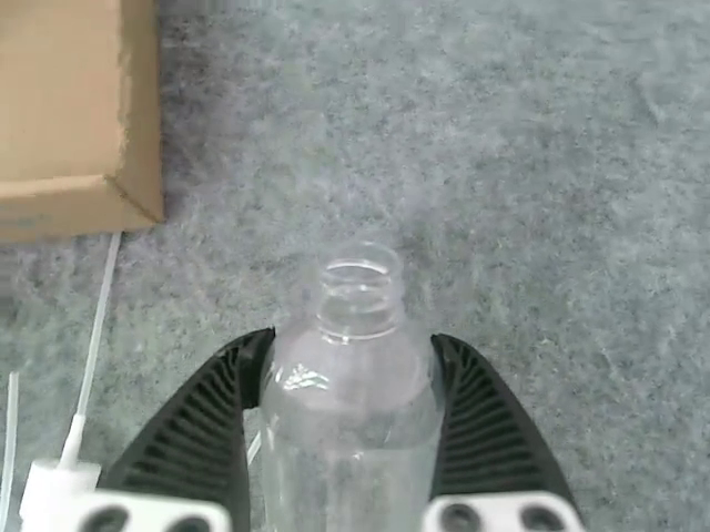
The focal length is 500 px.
The z-distance from the camera to the surface at (169, 193) is 224 mm.
The distance of the surface at (607, 510) from the surface at (193, 283) is about 193 mm.
The surface at (652, 184) lies at roughly 239 mm from the camera.
Of the surface at (591, 72) and the surface at (607, 510), the one sitting further away is the surface at (591, 72).
From the viewpoint of this photo, the surface at (446, 310) is 216 mm away.
Taking depth into account, the surface at (591, 72) and the surface at (652, 184) are 64 mm apart.
The surface at (169, 193) lies at a distance from the surface at (213, 167) of about 23 mm.
In this image, the depth of the surface at (213, 167) is roughly 228 mm.
